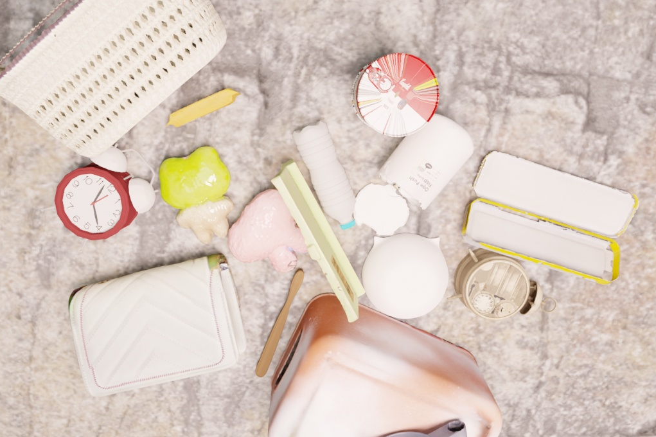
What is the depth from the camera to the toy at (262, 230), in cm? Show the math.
Opposite edges: (275, 189), (275, 269)
Physical span parallel to the image plane ≈ 10.2 cm
Span in pixels = 269 − 189 = 80 px
Focal length ≈ 590 px
Depth = focal length × physical span ÷ span in pixels = 590 × 10.2 ÷ 80 = 75.2 cm
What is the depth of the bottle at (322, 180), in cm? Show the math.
Opposite edges: (308, 125), (350, 227)
Physical span parallel to the image plane ≈ 13.7 cm
Span in pixels = √((350 − 308)² + (227 − 125)²) = 110 px
Depth = focal length × physical span ÷ span in pixels = 590 × 13.7 ÷ 110 = 73.5 cm
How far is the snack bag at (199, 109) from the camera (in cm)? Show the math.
Opposite edges: (167, 123), (238, 91)
Physical span parallel to the image plane ≈ 9.5 cm
Span in pixels = √((238 − 167)² + (123 − 91)²) = 78 px
Depth = focal length × physical span ÷ span in pixels = 590 × 9.5 ÷ 78 = 71.9 cm
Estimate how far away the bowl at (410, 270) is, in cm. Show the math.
Opposite edges: (361, 276), (448, 276)
Physical span parallel to the image plane ≈ 11.3 cm
Span in pixels = 448 − 361 = 87 px
Depth = focal length × physical span ÷ span in pixels = 590 × 11.3 ÷ 87 = 76.6 cm
